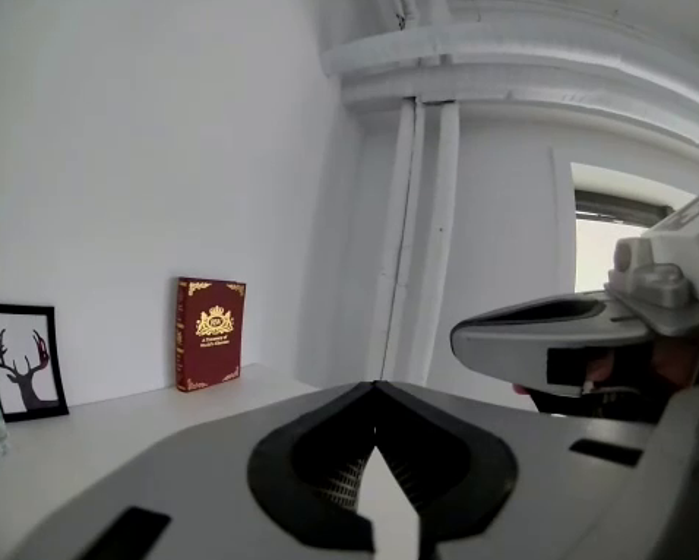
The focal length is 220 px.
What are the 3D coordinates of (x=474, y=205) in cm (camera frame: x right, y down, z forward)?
(56.7, -33.9, 87.8)

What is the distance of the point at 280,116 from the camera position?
61.5 centimetres

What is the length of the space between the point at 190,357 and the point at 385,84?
1247mm

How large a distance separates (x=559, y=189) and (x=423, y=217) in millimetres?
700

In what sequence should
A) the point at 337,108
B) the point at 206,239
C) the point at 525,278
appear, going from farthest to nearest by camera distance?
the point at 337,108 > the point at 525,278 > the point at 206,239

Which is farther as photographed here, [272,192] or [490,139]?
[490,139]

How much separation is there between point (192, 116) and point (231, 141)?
0.126m

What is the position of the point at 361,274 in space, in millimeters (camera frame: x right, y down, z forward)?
(62, -29, 1096)

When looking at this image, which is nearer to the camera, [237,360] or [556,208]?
[237,360]

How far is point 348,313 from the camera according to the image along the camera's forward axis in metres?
1.111

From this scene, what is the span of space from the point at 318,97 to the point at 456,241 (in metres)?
0.870

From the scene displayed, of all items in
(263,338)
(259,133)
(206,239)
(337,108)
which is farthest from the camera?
(337,108)

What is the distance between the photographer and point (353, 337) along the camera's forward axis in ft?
3.592

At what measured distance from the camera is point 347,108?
94.3 centimetres

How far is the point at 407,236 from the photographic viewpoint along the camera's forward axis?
83.9 centimetres

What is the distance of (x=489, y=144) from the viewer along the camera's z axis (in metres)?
0.849

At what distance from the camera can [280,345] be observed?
79.3 cm

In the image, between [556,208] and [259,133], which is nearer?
[259,133]

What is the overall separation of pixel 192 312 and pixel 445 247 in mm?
819

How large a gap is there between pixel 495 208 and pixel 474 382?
2.595 feet

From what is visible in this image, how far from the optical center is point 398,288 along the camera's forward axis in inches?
33.22

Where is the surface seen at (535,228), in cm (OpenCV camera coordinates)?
(82.3, -22.1, 76.9)

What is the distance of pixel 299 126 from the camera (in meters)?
0.698
